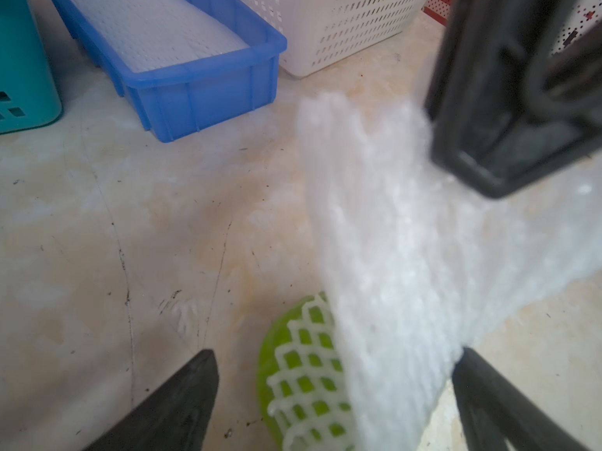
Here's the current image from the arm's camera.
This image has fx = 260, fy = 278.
the blue bin at x=188, y=96 horizontal side vs hand:
Left.
approach-axis distance from the jaw tips to the blue bin at x=188, y=96:
0.158m.
